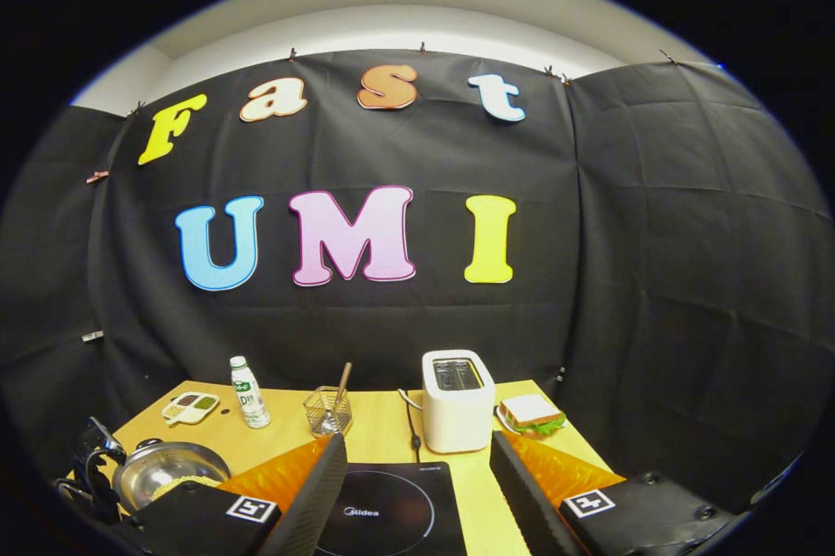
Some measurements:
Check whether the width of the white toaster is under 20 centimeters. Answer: Yes
